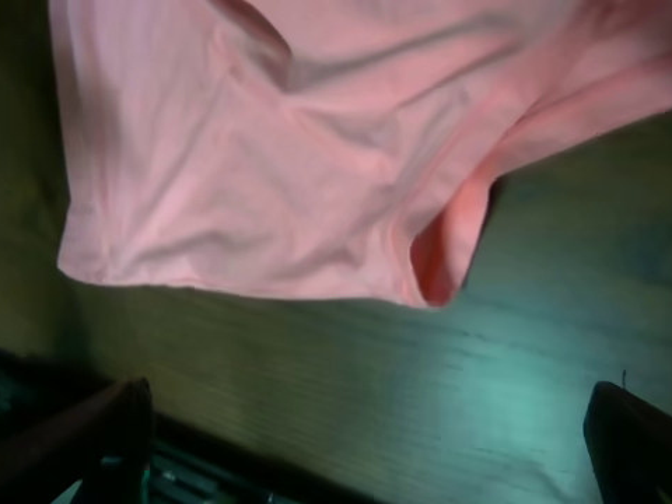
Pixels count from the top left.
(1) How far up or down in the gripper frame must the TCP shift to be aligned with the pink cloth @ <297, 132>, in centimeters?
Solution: 2 cm up
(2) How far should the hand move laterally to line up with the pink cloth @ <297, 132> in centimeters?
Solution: 5 cm left
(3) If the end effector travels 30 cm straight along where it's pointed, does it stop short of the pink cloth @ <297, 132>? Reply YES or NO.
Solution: NO
